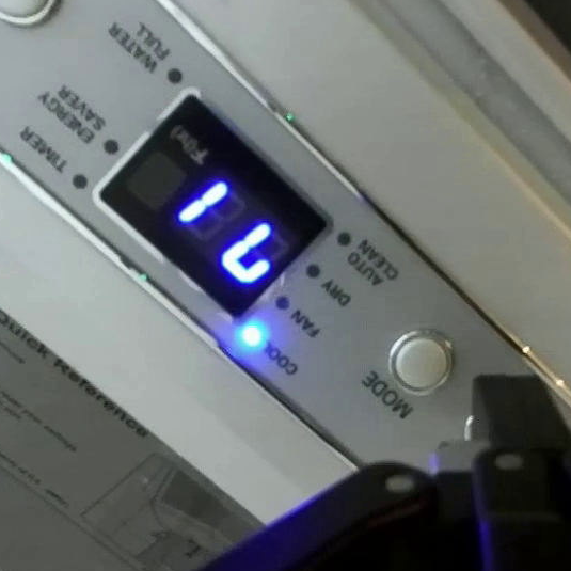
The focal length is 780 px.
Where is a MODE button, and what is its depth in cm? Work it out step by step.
Pixel: (422, 363)
Edge pixels: (389, 362), (455, 362)
Apparent size = 455 - 389 = 66 px
Real size ≈ 1.5 cm
Depth = focal length * real size / apparent size = 780 * 1.5 / 66 = 17.7 cm
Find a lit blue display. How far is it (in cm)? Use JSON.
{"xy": [210, 201], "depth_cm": 16.8}
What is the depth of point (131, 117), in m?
0.162
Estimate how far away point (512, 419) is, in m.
0.145
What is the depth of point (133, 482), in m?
0.221
